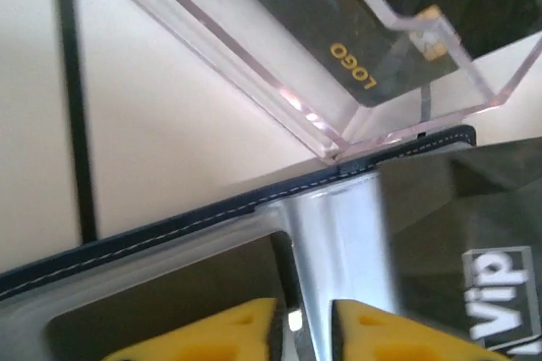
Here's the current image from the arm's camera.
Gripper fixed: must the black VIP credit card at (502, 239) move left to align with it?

yes

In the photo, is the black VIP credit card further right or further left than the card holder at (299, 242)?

right

